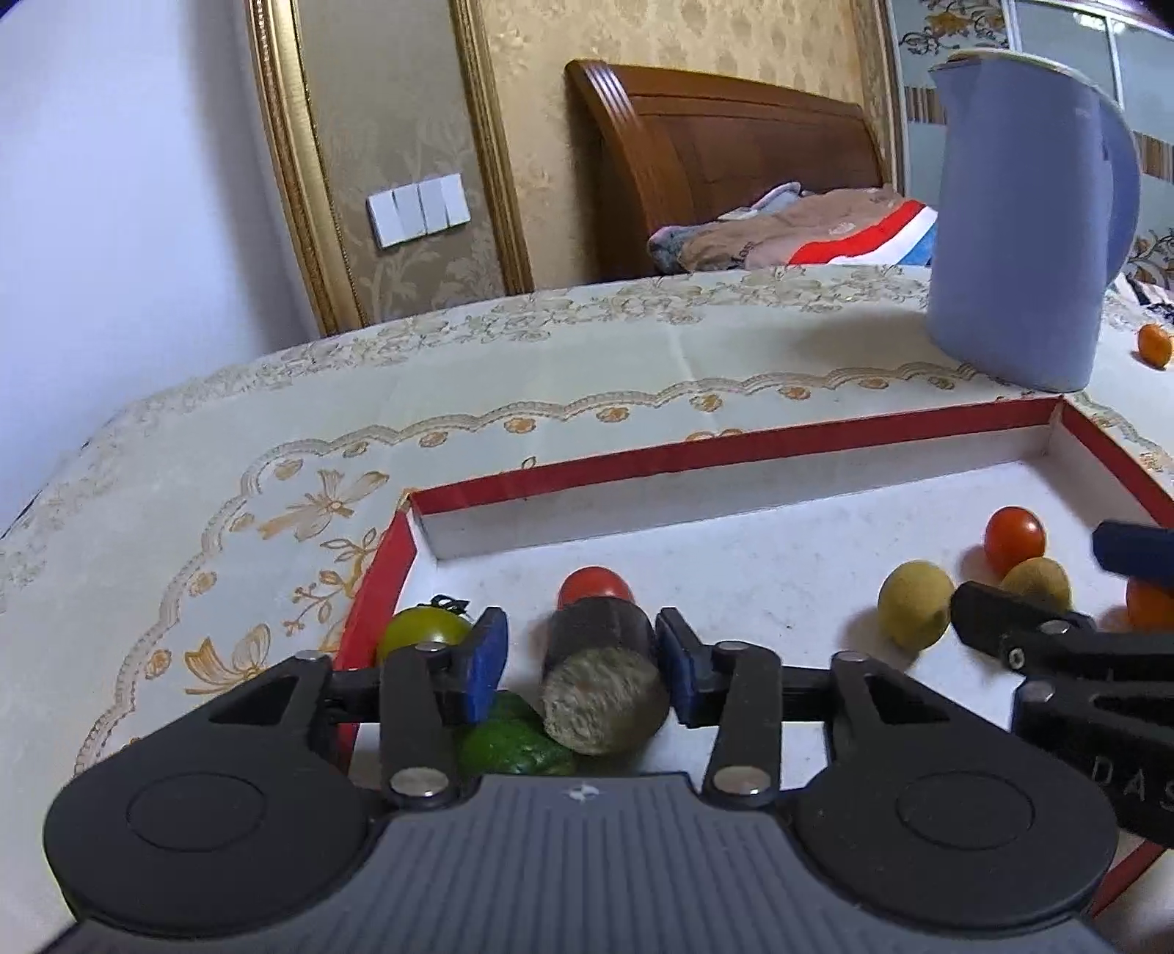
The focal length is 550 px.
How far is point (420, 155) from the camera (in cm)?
74.9
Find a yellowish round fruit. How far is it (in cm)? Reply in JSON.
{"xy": [915, 594], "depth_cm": 14.5}
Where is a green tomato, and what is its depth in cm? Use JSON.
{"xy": [422, 624], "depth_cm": 15.1}
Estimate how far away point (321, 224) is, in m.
0.674
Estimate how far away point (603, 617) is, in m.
0.131
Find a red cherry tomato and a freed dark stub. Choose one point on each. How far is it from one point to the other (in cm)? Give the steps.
Red cherry tomato: at (1012, 538), depth ≈ 15.2 cm
Freed dark stub: at (605, 697), depth ≈ 11.8 cm
Gap in the image plane ≈ 15.2 cm
Depth gap = 15.2 - 11.8 = 3.4 cm
Distance = √(gap in the image plane² + depth gap²) = √(15.2² + 3.4²) = 15.6 cm
